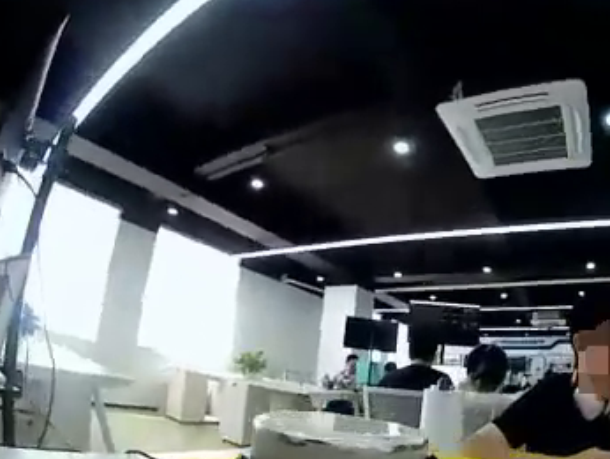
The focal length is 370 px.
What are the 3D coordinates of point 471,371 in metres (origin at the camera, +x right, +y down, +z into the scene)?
(0.883, 0.733, 1.723)

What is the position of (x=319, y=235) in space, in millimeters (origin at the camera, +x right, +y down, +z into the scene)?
(216, 86, 5339)

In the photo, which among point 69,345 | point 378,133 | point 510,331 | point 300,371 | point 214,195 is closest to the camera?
point 378,133

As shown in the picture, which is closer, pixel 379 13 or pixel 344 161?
pixel 379 13

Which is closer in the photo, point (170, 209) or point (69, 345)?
point (69, 345)

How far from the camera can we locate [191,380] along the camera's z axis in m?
4.308

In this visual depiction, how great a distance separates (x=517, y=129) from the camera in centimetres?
217.4

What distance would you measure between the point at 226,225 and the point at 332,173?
203.5 centimetres

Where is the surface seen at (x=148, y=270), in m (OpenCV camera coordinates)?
(-2.181, 0.514, 4.849)

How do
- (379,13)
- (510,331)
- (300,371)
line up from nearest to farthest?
1. (379,13)
2. (510,331)
3. (300,371)

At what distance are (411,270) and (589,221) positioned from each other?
10.902ft

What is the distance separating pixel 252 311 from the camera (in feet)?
19.889

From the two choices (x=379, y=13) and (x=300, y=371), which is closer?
(x=379, y=13)

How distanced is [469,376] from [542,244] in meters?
3.426

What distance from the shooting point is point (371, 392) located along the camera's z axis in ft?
6.676

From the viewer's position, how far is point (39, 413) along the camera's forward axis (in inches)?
80.18

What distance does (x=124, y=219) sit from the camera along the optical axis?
4732 millimetres

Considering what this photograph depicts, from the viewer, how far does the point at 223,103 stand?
10.045 ft

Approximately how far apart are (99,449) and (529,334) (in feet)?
20.388

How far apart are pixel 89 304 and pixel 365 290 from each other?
4.753 meters

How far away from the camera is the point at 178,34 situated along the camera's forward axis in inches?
92.29

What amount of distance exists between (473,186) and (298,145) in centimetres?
175.6

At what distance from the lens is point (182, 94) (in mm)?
2993
